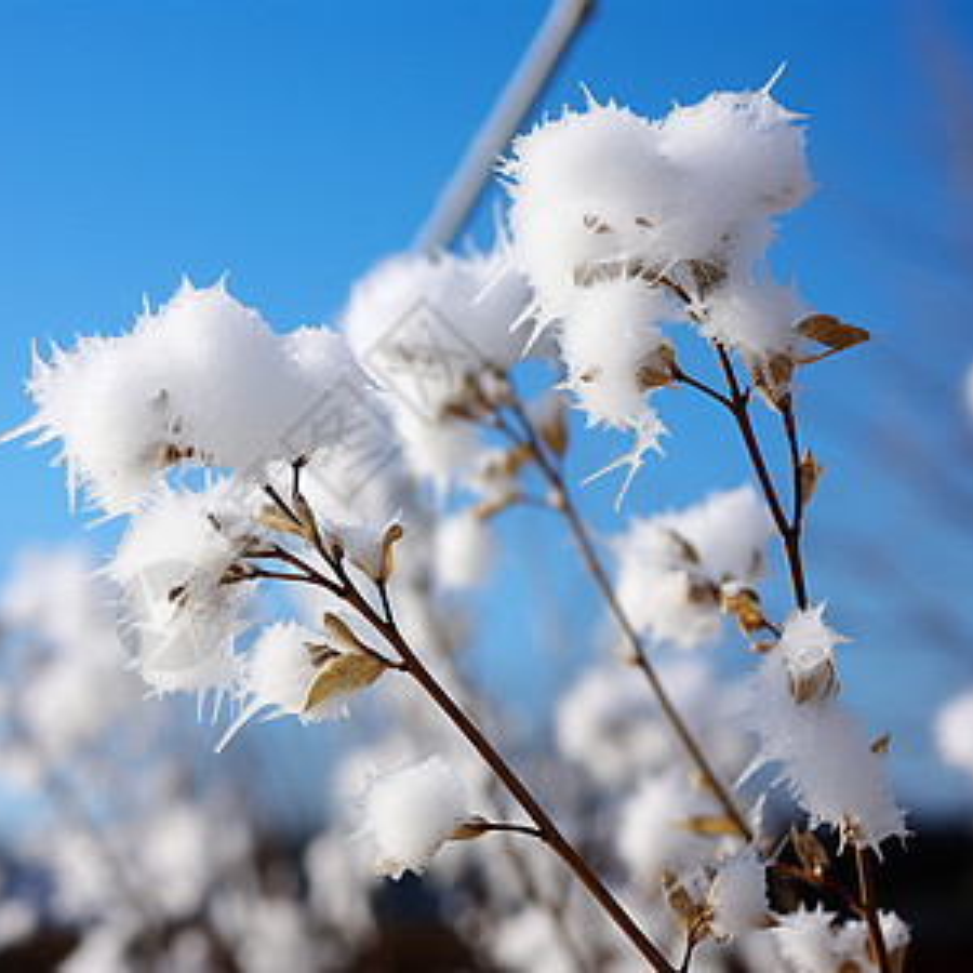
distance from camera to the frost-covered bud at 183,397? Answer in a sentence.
From where the picture was taken, the frost-covered bud at 183,397 is about 19.4 centimetres away.
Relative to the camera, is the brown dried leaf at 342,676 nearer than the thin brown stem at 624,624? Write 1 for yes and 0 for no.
1
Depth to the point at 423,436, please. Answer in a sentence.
The range from the camera to the point at 423,436 is 30.8 centimetres.
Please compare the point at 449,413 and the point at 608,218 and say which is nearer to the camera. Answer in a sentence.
For the point at 449,413 versus the point at 608,218, closer to the camera is the point at 608,218.
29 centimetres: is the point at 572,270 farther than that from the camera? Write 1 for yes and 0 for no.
0
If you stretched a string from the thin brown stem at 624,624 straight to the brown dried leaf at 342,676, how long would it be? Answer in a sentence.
Measured in 3D, the distance from the thin brown stem at 624,624 to the brown dried leaf at 342,676 is 9.8 centimetres.
